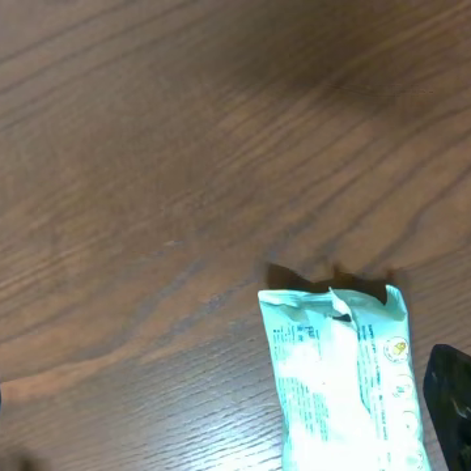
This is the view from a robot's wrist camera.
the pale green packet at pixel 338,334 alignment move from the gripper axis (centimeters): 7.0 to the right, 6.7 down
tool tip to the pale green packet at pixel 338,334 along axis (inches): 4.2
